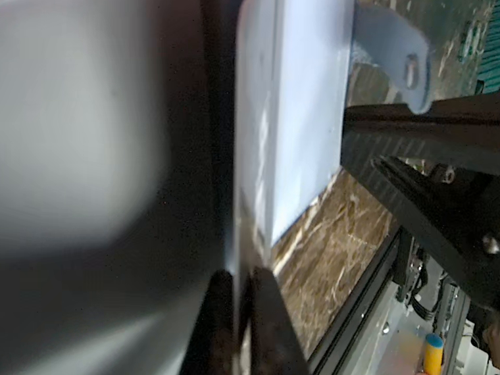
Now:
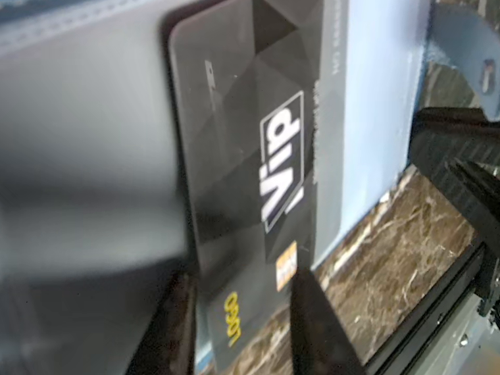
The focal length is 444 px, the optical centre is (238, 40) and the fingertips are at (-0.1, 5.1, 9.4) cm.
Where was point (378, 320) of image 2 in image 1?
[311, 324]
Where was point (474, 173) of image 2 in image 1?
[397, 167]
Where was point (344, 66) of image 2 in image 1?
[278, 66]
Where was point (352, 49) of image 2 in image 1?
[285, 47]
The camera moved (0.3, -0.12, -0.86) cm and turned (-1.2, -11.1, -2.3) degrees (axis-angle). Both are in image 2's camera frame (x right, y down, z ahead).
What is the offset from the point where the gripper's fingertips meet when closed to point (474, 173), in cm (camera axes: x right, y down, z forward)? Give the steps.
In image 1: (397, 167)
Lens distortion: small
Without the rotation = (397, 167) rotated by (1.2, 11.1, 2.3) degrees = (495, 177)
Disparity in x = 495 - 474 = 21 px
Pixels from centre = 495 - 238 = 257 px
Depth = (focal length × move right - pixels from centre × move ahead) / disparity = (444 × 0.3 - 257 × (-0.86)) / 21 = (133.2 - (-221.02)) / 21 = 354.22 / 21 = 16.9 cm
Right of the camera ≈ 9.1 cm
Down from the camera ≈ 4.7 cm
From the fingertips = (right, down, depth) - fingertips = (9.1, 4.7, 16.9) - (-0.1, 5.1, 9.4) = (9.2, -0.4, 7.5) cm
Is that point where the fingertips would close? no
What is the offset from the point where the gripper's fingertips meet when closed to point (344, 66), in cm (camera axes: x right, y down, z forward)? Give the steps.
In image 1: (278, 66)
Lens distortion: small
Without the rotation = (278, 66) rotated by (1.2, 11.1, 2.3) degrees = (366, 61)
Disparity in x = 366 - 344 = 22 px
Pixels from centre = 366 - 238 = 128 px
Depth = (focal length × move right - pixels from centre × move ahead) / disparity = (444 × 0.3 - 128 × (-0.86)) / 22 = (133.2 - (-110.08)) / 22 = 243.28 / 22 = 11.1 cm
Right of the camera = (x - centre x) × depth / focal length = (344 - 238) × 11.1 / 444 = 2.6 cm
Down from the camera = (y - centre y) × depth / focal length = (66 - 40) × 11.1 / 444 = 0.6 cm
From the fingertips = (right, down, depth) - fingertips = (2.6, 0.6, 11.1) - (-0.1, 5.1, 9.4) = (2.7, -4.5, 1.7) cm
Is that point where the fingertips would close? no
